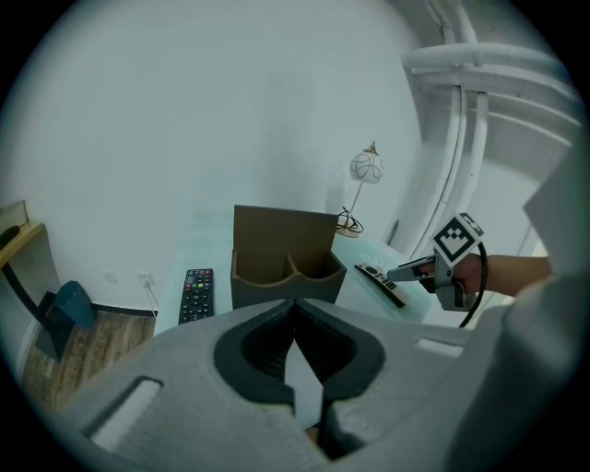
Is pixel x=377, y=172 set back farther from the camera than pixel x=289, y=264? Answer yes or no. yes
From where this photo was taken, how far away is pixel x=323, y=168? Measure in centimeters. 61.9 cm
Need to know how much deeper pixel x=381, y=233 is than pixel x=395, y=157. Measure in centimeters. 33.7 cm
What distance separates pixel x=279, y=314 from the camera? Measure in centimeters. 8.4 cm
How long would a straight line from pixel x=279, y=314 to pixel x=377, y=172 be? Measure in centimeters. 54.4 cm
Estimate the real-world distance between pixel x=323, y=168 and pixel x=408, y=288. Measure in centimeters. 59.5 cm
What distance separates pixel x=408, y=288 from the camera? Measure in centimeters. 33.7 cm
